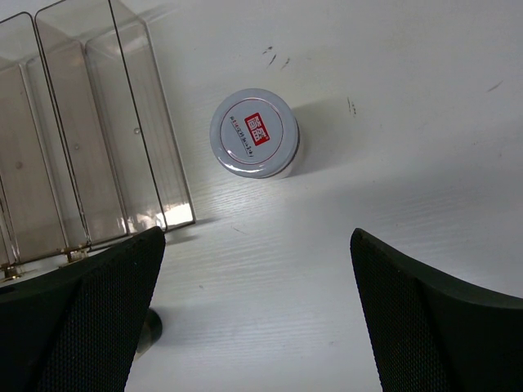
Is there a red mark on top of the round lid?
Yes, there is a red mark on the lid.
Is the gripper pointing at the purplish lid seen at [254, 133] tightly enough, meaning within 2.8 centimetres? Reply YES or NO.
YES
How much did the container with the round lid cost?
The photo doesn't show what the container cost, so I can't tell.
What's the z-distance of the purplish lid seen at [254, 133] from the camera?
approx. 21.8 centimetres
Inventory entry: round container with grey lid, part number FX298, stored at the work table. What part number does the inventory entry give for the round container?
The inventory entry gives the part number as FX298.
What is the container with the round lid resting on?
On a pale tabletop.
